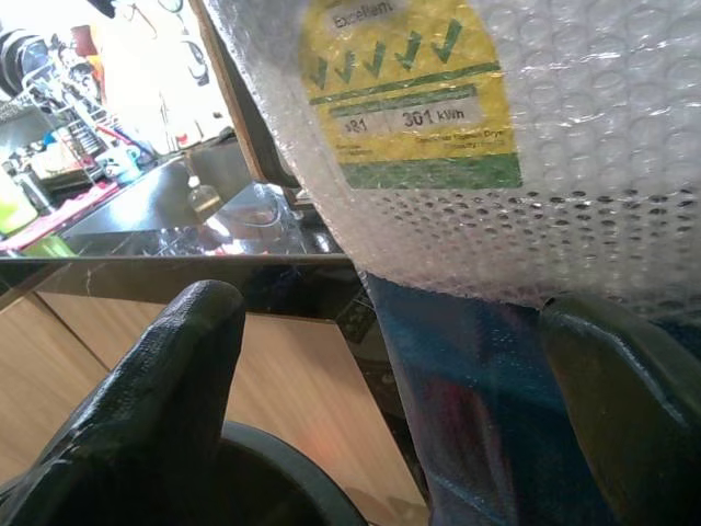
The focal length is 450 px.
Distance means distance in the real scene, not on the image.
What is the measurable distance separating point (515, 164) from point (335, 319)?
0.362 meters

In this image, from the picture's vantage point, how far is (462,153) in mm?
150

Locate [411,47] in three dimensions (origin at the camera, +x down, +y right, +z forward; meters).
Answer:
(-0.063, 0.017, 0.131)

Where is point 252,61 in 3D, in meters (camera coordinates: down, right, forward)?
(-0.079, -0.041, 0.176)

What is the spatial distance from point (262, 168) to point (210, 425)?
373mm

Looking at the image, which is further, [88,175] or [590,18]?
[88,175]

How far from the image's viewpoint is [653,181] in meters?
0.125

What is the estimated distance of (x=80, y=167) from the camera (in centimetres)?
131.4

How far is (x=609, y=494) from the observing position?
0.077 meters

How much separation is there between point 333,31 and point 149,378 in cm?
12.3

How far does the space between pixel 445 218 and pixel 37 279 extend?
110.1cm

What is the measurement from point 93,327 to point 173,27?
75.1cm

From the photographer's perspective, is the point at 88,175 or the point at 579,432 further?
the point at 88,175

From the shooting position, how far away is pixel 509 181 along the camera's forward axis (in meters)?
0.150

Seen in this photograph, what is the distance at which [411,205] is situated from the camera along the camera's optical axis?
18.5 cm

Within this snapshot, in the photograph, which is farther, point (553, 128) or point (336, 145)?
point (336, 145)

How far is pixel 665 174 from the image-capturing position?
12.2 cm

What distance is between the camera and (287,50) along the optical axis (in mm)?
160

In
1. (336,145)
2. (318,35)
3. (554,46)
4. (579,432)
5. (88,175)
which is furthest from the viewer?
(88,175)

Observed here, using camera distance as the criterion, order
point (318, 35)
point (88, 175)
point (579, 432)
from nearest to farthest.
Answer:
point (579, 432) → point (318, 35) → point (88, 175)

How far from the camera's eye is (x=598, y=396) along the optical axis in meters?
0.078

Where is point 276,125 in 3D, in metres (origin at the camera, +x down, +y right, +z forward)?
(-0.062, -0.036, 0.204)

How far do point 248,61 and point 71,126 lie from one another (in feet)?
4.570
